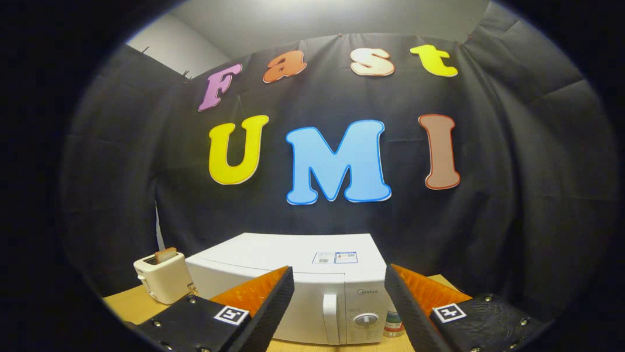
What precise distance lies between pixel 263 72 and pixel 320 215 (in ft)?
2.609

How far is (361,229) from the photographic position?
56.9 centimetres

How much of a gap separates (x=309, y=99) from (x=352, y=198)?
0.449m

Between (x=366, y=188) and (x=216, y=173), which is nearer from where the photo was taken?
(x=366, y=188)

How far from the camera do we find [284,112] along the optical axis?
2.305 feet

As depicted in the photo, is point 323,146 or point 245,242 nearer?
point 245,242

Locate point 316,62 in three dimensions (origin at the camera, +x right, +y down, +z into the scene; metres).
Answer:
(-0.004, -0.575, 0.711)

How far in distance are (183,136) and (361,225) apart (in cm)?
98.6

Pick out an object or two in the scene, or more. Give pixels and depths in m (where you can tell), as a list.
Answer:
- small bottle [394,324]: 0.225 m
- white upright handle [330,320]: 0.208 m
- microwave [312,290]: 0.229 m
- round control knob [366,320]: 0.209 m
- small white toaster [162,276]

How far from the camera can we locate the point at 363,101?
2.038 ft

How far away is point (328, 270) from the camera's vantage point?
0.843 ft

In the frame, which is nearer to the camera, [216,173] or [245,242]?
[245,242]

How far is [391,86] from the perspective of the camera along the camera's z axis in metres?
0.600

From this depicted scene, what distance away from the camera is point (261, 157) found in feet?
2.273

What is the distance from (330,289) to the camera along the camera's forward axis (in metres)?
0.224

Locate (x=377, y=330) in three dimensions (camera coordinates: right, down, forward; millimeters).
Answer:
(97, 298, 207)

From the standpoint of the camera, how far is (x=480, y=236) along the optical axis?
0.424m

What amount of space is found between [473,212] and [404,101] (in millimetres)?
503
